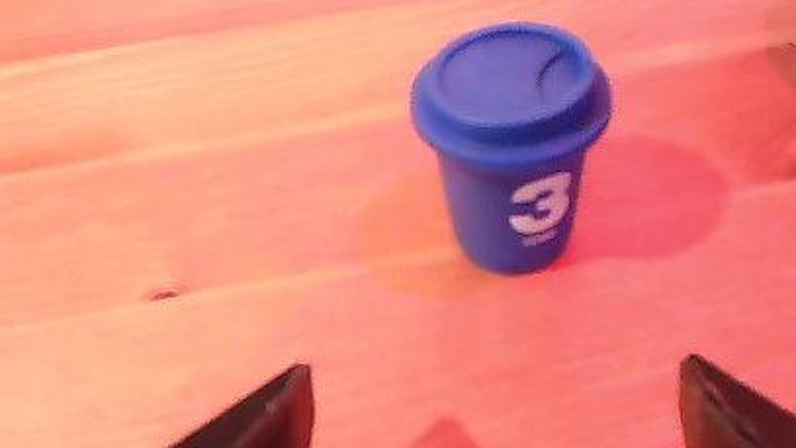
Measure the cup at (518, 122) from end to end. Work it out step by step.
Actual size ≈ 4.5 cm
Edge pixels: (483, 28), (564, 244)
Size in the image = √((564 - 483)² + (244 - 28)²) = 231 px
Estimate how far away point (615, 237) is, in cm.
18.2
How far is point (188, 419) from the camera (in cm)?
15.7
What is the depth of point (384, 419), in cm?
15.5
